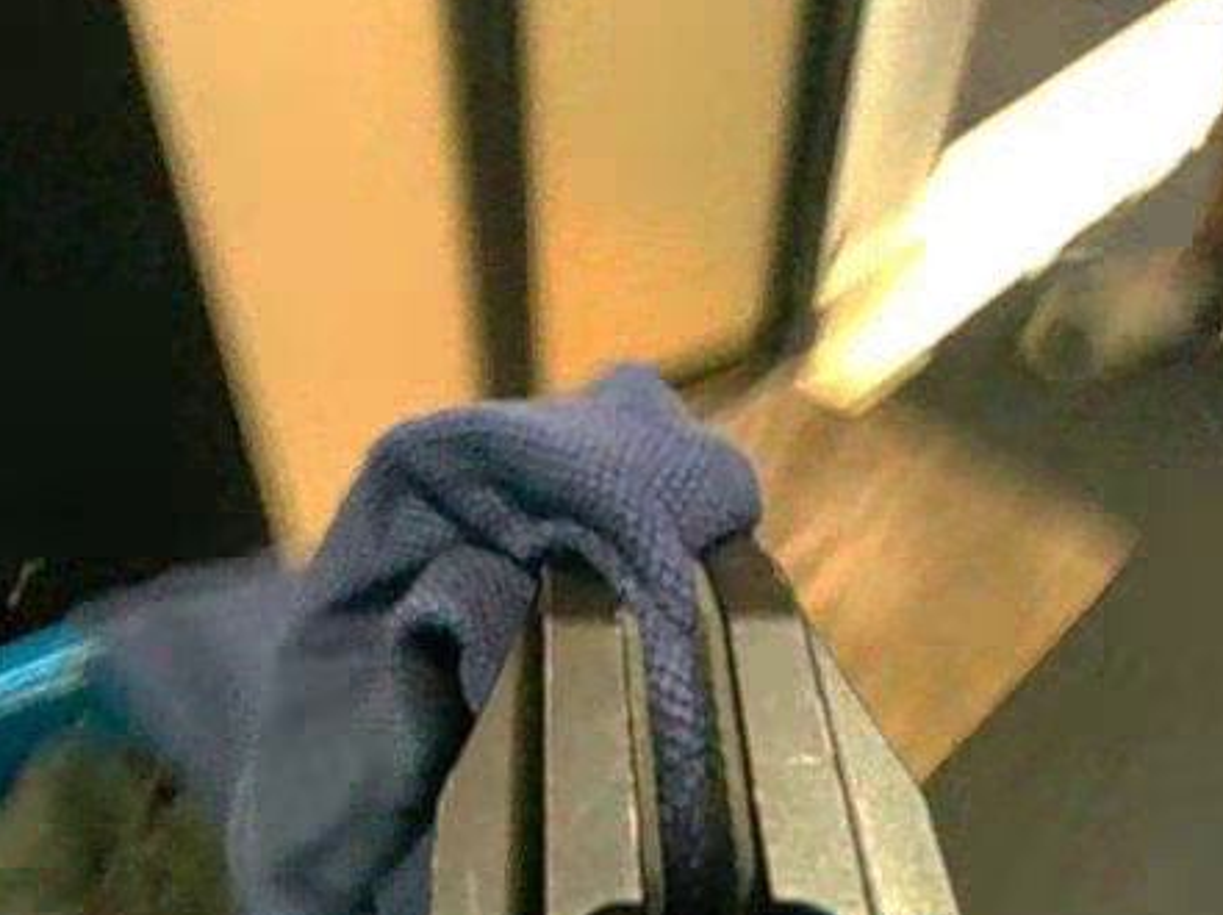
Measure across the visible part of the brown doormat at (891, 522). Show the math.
True size ≈ 36.3 cm
Endpoints: (758, 389), (1032, 663)
Apparent size = √((1032 − 758)² + (663 − 389)²) = 387 px
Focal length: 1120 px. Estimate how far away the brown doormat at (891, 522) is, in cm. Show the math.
Depth = focal length × true size / apparent size = 1120 × 36.3 / 387 = 105.1 cm
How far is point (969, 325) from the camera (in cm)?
118.6
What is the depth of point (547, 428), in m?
0.098
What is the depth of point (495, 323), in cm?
90.2
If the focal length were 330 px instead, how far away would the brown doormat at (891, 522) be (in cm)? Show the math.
Depth = focal length × true size / apparent size = 330 × 36.3 / 387 = 31.0 cm
